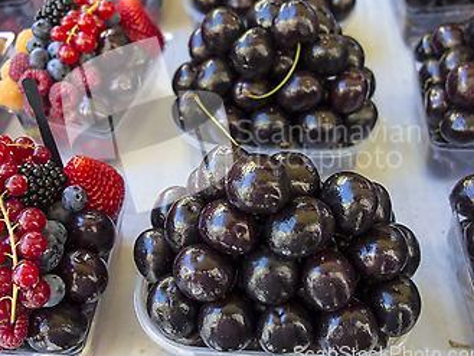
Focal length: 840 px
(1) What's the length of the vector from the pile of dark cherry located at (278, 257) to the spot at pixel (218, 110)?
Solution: Approximately 10.5 cm.
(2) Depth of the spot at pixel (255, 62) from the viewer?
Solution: The spot at pixel (255, 62) sits about 39.2 cm away.
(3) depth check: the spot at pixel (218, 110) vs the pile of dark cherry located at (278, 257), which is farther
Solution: That would be the spot at pixel (218, 110).
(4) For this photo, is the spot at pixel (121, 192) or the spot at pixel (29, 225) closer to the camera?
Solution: The closer one is the spot at pixel (29, 225).
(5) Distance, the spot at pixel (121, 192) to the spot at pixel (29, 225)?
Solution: About 6.3 cm, straight-line.
